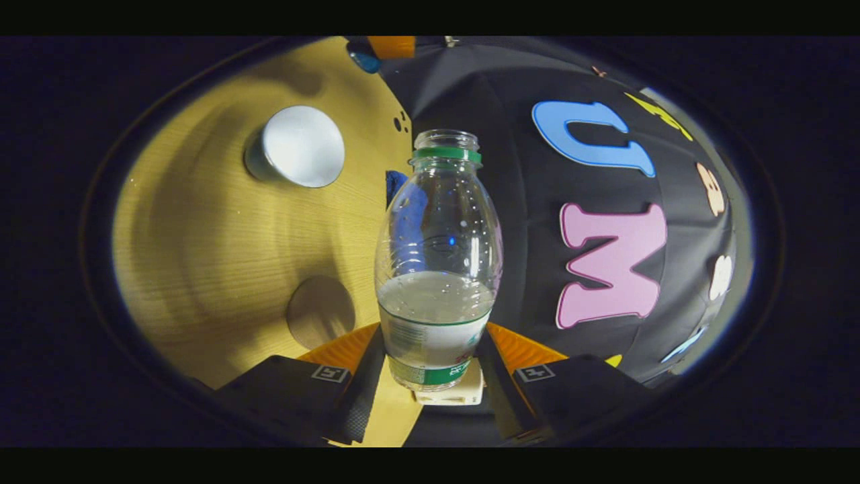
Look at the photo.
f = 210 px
How far away does the bottle at (440, 234) sit from the point where this was shot? A rough figure will do. -> 0.09m
Hey, how wide's the bottle at (440, 234)? A rough figure will do. -> 0.06m
